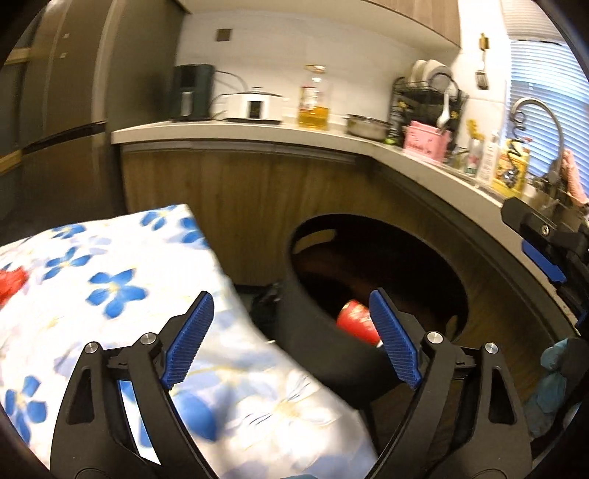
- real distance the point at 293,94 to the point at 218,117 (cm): 44
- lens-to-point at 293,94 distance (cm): 109
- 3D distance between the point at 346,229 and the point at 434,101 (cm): 110
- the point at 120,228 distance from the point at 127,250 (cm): 9
